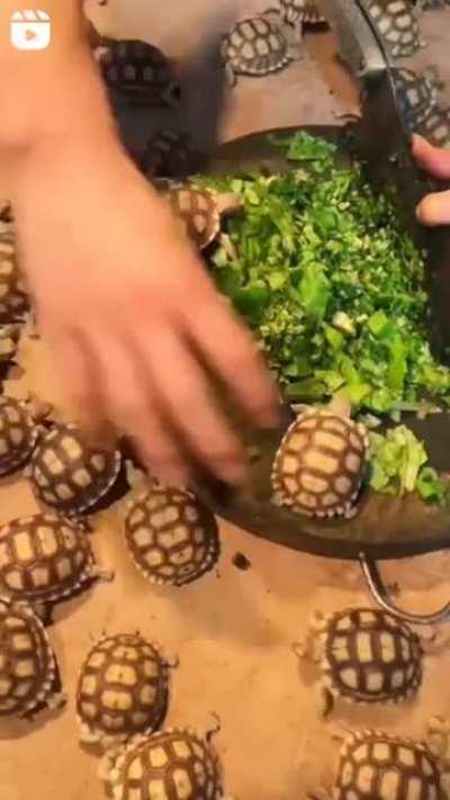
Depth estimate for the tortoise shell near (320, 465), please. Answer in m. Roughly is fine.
Close to 0.96m.
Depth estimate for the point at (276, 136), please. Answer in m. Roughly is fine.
Close to 1.11m.
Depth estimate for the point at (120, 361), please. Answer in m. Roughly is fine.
Close to 0.64m.
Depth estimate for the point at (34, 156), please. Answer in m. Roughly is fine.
Close to 0.68m.
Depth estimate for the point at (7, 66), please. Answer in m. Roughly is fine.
Close to 0.69m.
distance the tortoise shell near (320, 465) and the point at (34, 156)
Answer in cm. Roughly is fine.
Just about 33cm.
